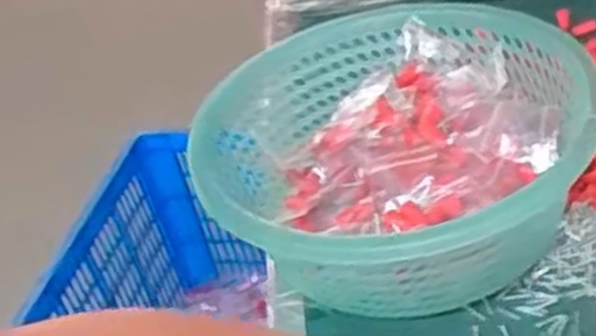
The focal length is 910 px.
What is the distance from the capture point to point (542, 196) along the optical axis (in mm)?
507

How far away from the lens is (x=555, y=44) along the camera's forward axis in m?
0.660

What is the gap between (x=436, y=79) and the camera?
71.8 centimetres

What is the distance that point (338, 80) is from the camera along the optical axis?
74.2cm

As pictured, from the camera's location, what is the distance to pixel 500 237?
20.65 inches

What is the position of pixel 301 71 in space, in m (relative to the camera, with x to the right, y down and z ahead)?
(0.004, -0.076, 0.728)

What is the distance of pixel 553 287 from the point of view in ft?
1.988

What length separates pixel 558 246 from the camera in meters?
0.622

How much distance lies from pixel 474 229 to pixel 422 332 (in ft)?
0.397

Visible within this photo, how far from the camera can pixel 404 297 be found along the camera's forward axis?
56.9 cm

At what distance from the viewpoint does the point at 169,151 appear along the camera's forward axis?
1664mm

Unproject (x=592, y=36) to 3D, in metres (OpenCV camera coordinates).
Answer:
(0.277, -0.125, 0.829)

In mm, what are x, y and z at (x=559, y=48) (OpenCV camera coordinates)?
(194, -90, 657)
